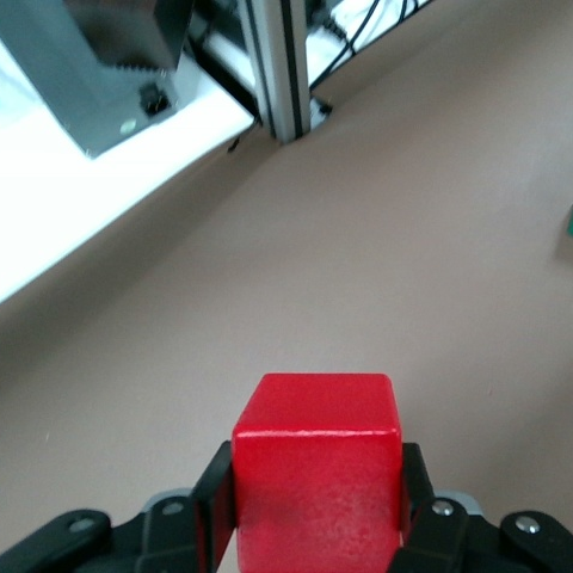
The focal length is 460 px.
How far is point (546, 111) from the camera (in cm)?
55.6
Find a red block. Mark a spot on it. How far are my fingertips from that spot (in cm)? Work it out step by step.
Where the fingertips would meet: pixel (319, 466), depth ≈ 16.4 cm
Red block: pixel (316, 436), depth ≈ 12.9 cm
Ahead = object depth - fingertip depth = 12.9 - 16.4 = -3.5 cm
Right of the fingertips ≈ 0.1 cm
Down from the fingertips ≈ -2.2 cm
Distance = √(ahead² + right² + down²) = √((-3.5)² + 0.1² + (-2.2)²) = 4.1 cm
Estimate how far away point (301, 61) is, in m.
0.414
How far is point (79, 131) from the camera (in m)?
0.482
